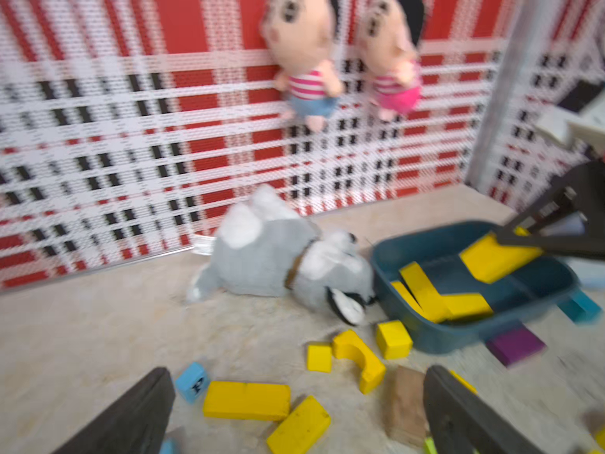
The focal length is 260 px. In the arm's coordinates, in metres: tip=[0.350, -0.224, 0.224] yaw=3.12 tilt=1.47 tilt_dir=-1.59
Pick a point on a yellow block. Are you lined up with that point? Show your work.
Yellow block: pixel (298, 433)
Where the gripper would land, going straight down: below the picture
Error right in the picture ≈ 0.001 m
Error up in the picture ≈ 0.064 m
Picture right, in the arm's axes = (cos(yaw), sin(yaw)) = (cos(3.12), sin(3.12)) = (-1.000, 0.022)
Picture up, in the arm's axes = (-sin(yaw), cos(yaw)) = (-0.022, -1.000)
Move = error right × picture right + error up × picture up = 0.001 × (-1.000, 0.022) + 0.064 × (-0.022, -1.000) = (-0.002, -0.064) m
Goal = tip + move = (0.350, -0.224) + (-0.002, -0.064) = (0.348, -0.288) m
Length of the move = √((-0.002)² + (-0.064)²) = 0.064 m
Lined up (within 0.02 m)? 0.064 ≥ 0.02, so no
